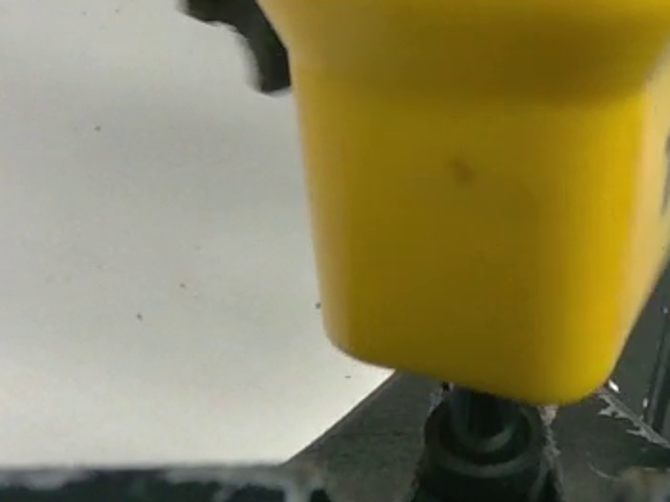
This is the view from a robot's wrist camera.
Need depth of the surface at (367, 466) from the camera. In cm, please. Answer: 8.0 cm
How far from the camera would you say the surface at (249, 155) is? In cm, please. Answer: 37.5 cm
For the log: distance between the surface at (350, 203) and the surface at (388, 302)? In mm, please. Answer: 10 mm
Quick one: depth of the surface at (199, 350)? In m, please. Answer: 0.355 m
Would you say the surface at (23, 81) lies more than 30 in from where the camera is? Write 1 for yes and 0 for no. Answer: 0
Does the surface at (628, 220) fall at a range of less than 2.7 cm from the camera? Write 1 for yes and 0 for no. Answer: 0
